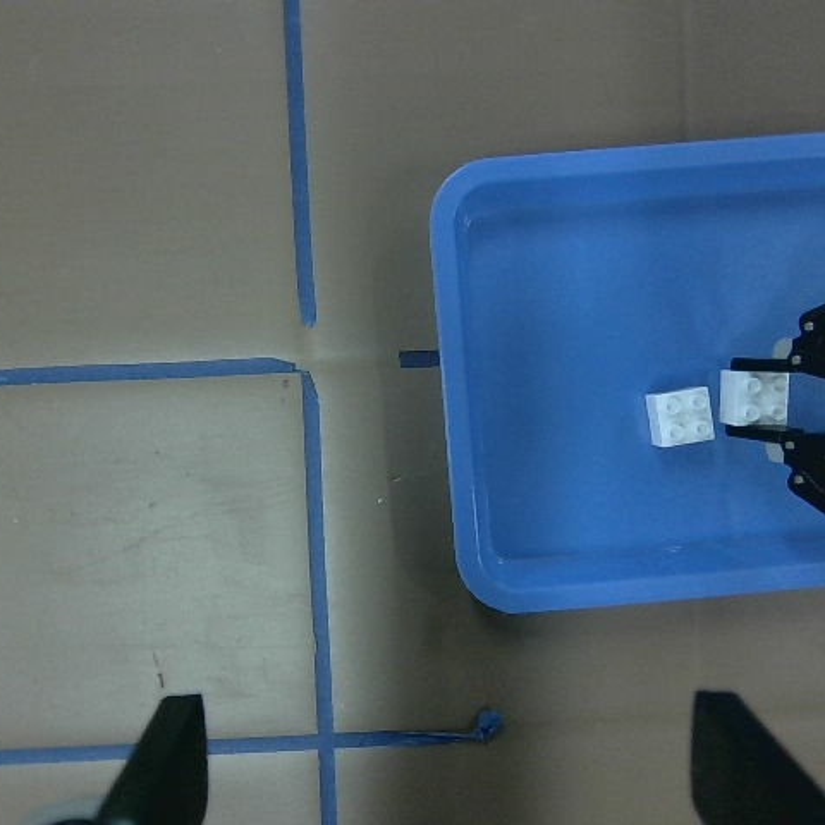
Which way is the shallow blue plastic tray located at [605, 275] from the gripper, left or right? Reply in plain English. Right for the shallow blue plastic tray located at [605, 275].
Which way is the block located at [679, 413] from the gripper, left or right? Reply in plain English. Right, I think.
The block located at [679, 413]: how far in front of the fingers, along the direction the hand points? Reply in plain English. 32.4 cm forward.
What advance is still needed to bring the fingertips level with the shallow blue plastic tray located at [605, 275]? Reply in plain English. That'd be 34.8 cm.
